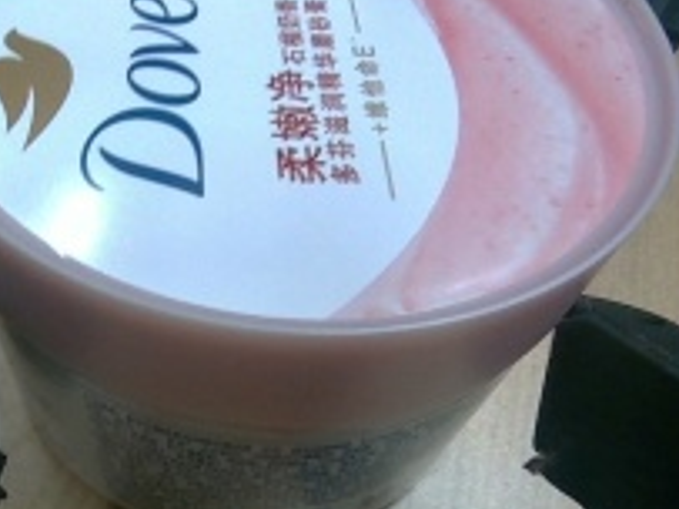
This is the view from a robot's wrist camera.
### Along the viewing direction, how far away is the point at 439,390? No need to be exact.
8 centimeters.

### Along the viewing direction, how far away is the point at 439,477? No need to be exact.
14 centimeters.

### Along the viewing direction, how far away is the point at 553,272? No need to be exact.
7 centimeters.

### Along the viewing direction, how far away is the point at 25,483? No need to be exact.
12 centimeters.

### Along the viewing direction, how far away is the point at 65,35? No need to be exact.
8 centimeters.

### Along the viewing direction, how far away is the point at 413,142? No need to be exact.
8 centimeters.

